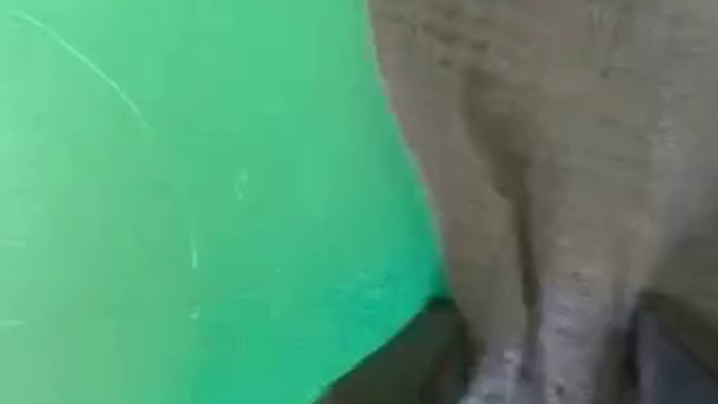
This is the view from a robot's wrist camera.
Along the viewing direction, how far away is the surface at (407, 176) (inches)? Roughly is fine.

About 4 inches.

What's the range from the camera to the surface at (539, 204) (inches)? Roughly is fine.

Somewhere near 4 inches.

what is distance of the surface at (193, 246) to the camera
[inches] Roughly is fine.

Looks like 4 inches.

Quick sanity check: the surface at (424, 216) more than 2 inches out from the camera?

yes

